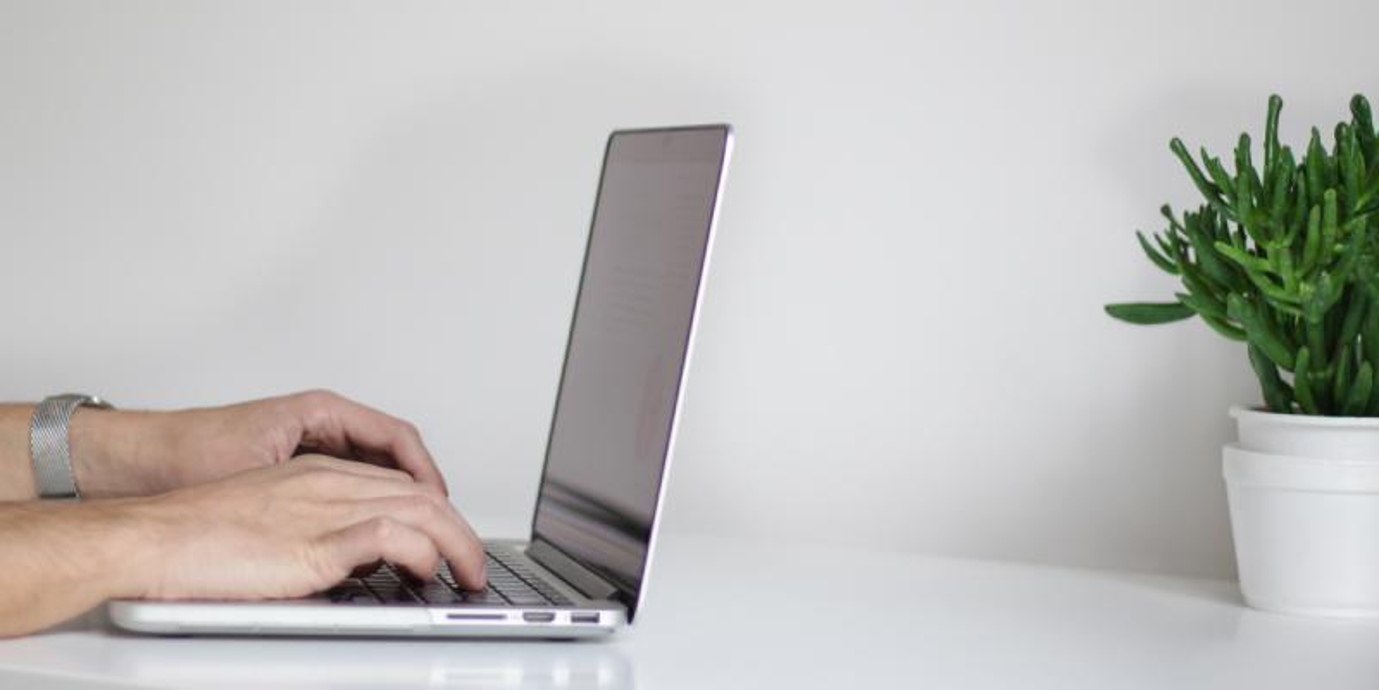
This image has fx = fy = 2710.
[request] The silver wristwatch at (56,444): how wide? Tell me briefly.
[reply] It's about 0.02 m across.
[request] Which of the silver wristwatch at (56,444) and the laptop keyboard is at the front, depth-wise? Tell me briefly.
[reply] Looks like the laptop keyboard.
